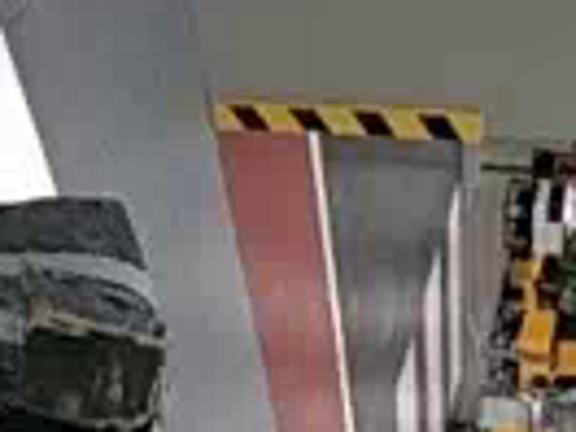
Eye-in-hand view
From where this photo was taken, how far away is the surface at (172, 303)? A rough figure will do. Close to 273 cm.
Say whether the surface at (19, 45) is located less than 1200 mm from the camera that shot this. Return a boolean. False
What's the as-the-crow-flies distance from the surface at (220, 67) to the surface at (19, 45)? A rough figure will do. Around 89 cm.
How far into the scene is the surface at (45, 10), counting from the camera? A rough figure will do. It's 204 cm away.
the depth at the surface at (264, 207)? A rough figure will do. About 341 cm from the camera.
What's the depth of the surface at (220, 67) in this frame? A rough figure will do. It's roughly 277 cm from the lens.
